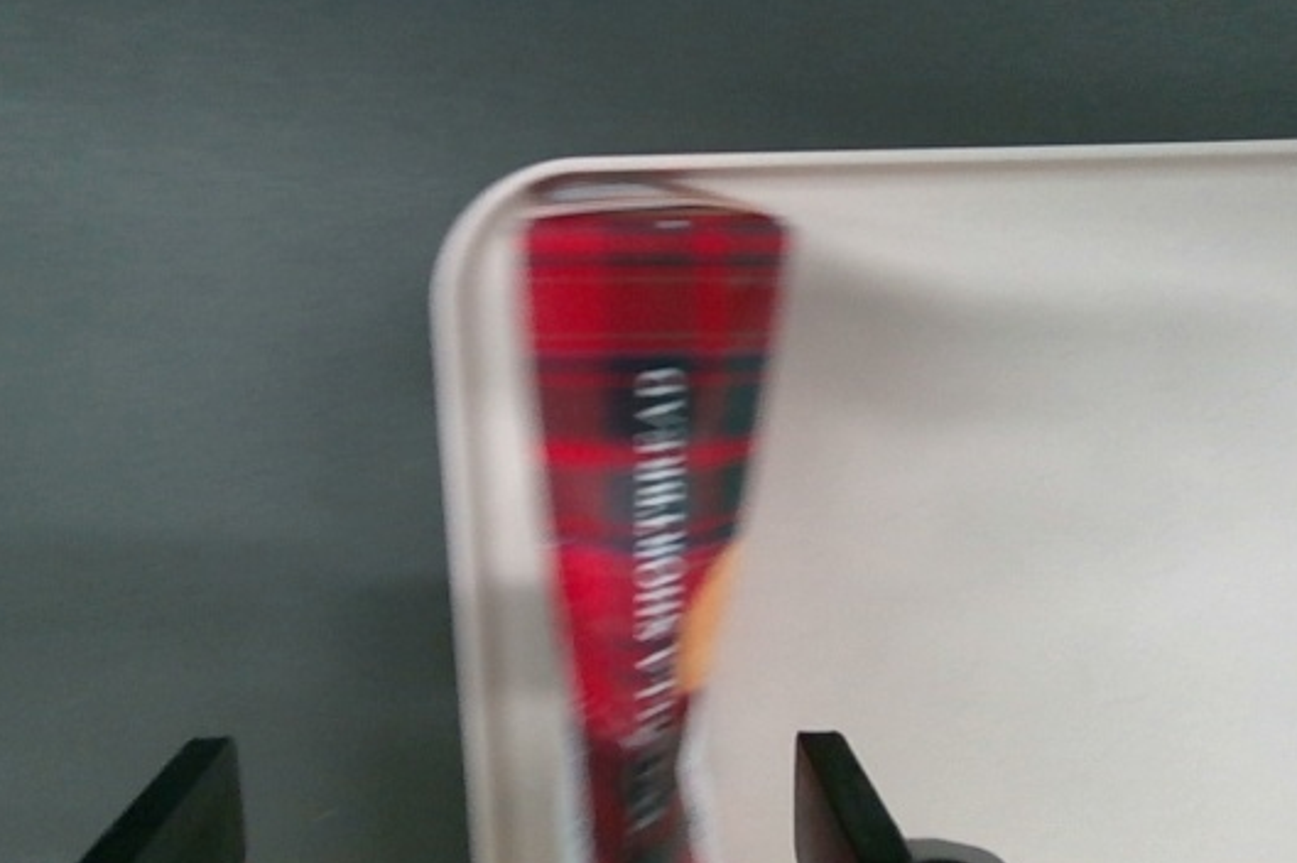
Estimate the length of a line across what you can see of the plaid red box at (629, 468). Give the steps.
Physical span ~ 10.5 cm
Endpoints: (586, 860), (658, 207)
Apparent span = sqrt((658 - 586)**2 + (860 - 207)**2) = 657 px
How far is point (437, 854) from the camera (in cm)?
28.2
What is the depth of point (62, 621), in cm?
25.5
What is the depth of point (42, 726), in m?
0.263
